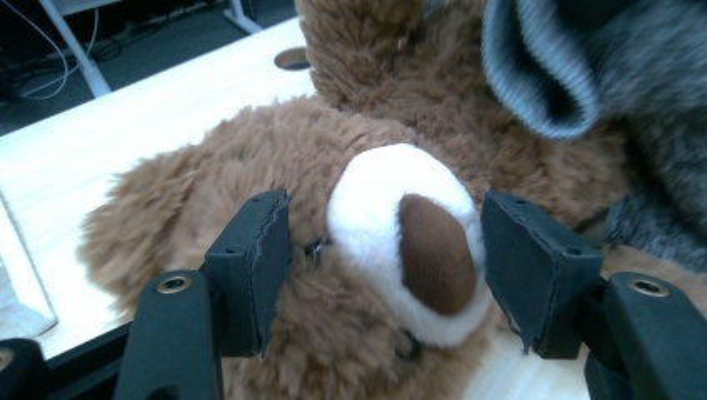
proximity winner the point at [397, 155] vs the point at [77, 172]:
point at [397, 155]
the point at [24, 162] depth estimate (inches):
11
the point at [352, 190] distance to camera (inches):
5
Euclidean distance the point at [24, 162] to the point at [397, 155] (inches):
13
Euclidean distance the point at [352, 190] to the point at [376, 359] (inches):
2
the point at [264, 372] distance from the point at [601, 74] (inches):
6
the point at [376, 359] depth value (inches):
4
